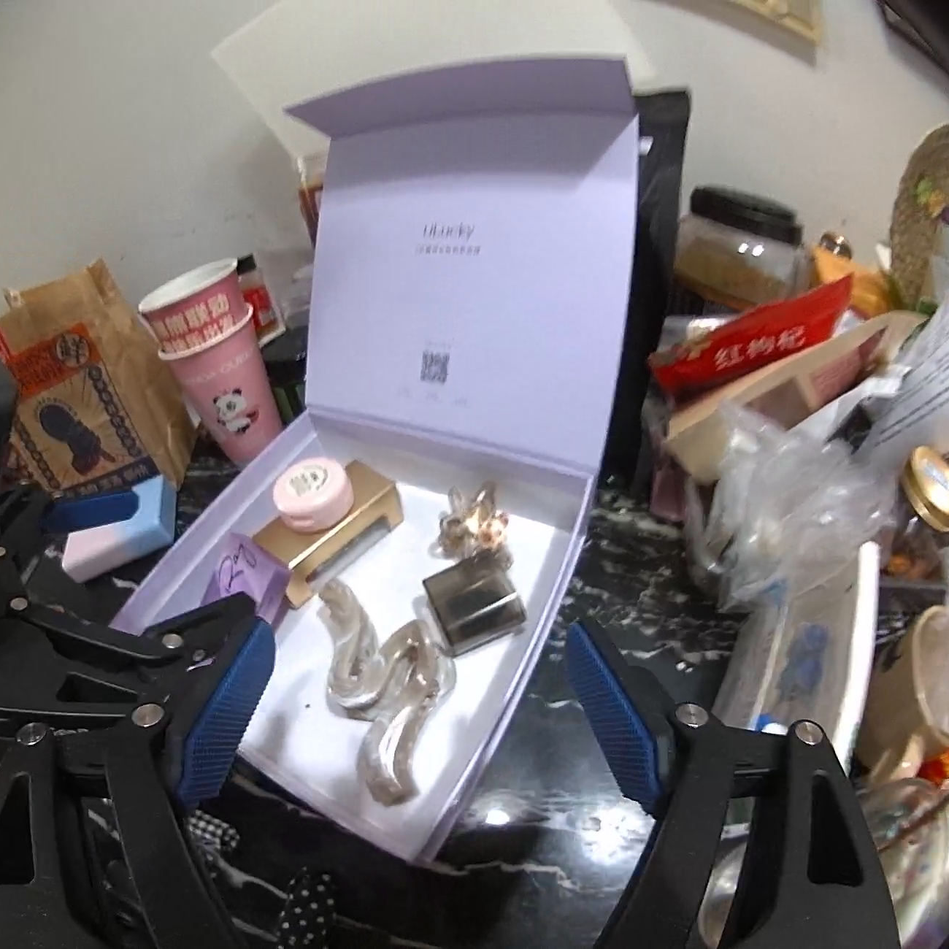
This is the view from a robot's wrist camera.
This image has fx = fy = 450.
1. Mirror this picture across its vertical midline: is the pink round compact now right or left of centre?
Right.
2. Which of the red packet @ (776,331) or the pink round compact would a right-to-left scan of the image pass over second?
The pink round compact.
